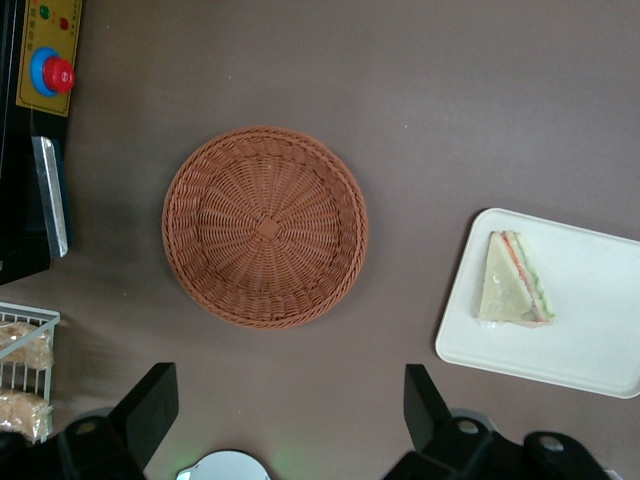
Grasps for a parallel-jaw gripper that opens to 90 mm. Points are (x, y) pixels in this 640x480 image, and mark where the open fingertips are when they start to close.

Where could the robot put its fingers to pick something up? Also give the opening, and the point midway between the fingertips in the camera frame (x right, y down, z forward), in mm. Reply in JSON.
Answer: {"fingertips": [[541, 327], [542, 280]], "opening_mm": 77, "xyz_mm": [337, 90, 593]}

